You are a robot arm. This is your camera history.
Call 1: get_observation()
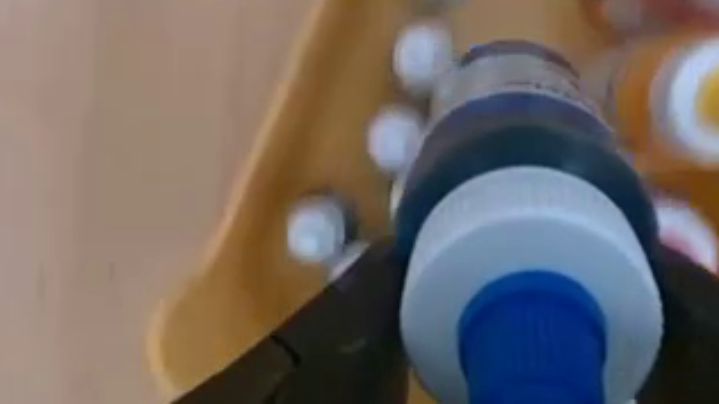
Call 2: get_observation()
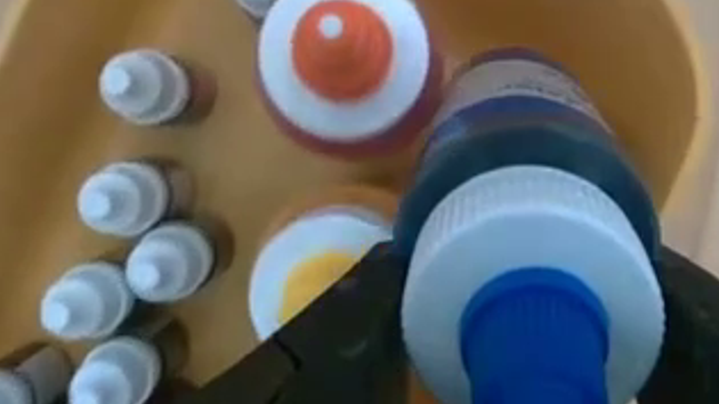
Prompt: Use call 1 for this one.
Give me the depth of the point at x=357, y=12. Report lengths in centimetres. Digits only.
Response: 24.6

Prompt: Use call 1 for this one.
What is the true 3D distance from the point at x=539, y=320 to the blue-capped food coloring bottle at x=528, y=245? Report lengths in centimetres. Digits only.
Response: 0.9

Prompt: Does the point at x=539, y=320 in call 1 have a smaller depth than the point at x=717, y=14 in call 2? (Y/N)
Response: Y

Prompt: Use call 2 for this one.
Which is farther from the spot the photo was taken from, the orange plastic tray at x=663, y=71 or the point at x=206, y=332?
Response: point at x=206, y=332

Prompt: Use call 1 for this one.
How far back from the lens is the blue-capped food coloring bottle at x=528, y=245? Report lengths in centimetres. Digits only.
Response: 7.9

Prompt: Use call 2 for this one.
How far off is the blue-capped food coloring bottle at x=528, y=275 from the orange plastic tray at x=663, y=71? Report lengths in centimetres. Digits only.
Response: 7.9

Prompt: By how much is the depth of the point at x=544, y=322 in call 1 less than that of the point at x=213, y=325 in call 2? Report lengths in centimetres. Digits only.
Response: 14.5

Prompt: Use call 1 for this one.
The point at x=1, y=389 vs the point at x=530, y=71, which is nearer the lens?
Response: point at x=530, y=71

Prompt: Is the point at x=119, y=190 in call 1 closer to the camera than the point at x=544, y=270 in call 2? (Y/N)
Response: N

